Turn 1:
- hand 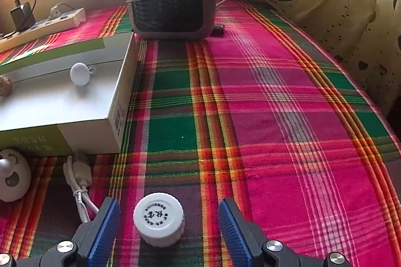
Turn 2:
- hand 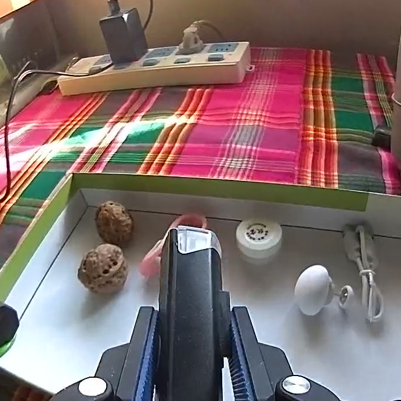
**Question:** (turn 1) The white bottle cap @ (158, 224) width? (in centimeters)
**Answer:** Approximately 2.7 cm

